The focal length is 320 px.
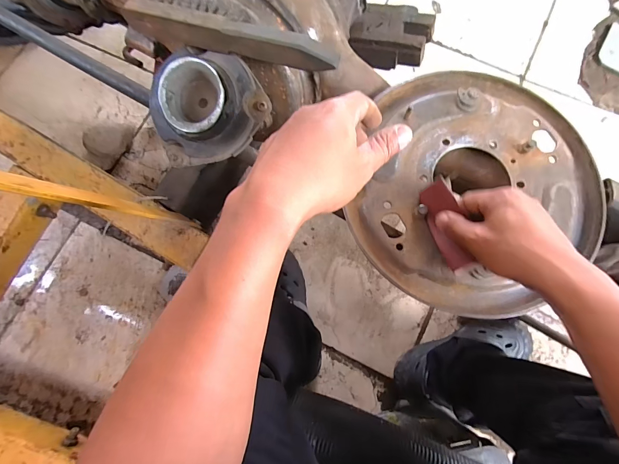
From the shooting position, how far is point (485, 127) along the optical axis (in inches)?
15.54

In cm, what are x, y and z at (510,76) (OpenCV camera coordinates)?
(49.7, -38.5, 79.9)

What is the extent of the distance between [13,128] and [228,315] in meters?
0.668

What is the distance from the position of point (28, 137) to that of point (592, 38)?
126.1 centimetres

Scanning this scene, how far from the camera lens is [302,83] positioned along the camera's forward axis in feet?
1.369

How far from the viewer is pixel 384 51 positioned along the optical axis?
59.2 cm

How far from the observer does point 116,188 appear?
1.872 feet

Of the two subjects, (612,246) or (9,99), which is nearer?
(612,246)

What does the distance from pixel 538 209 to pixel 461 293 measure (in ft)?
0.402

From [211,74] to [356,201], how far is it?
0.211 metres

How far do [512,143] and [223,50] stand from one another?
353mm

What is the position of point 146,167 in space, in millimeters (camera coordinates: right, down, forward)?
(-382, -151, 759)

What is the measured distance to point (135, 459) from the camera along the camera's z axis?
161mm

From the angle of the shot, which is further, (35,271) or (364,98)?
(35,271)

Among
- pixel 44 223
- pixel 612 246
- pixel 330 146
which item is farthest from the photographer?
pixel 44 223

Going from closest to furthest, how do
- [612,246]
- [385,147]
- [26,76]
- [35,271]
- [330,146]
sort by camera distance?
1. [330,146]
2. [385,147]
3. [612,246]
4. [35,271]
5. [26,76]

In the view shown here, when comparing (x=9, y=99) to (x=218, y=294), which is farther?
(x=9, y=99)

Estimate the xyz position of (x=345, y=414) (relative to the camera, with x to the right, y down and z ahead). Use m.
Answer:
(0.053, 0.269, 0.476)

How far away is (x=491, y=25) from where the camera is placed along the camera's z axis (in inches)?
32.30

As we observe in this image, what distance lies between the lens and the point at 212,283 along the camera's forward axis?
0.595ft

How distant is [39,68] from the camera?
77.7 centimetres

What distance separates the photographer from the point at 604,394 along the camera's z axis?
23.8cm

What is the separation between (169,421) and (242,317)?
0.205 feet
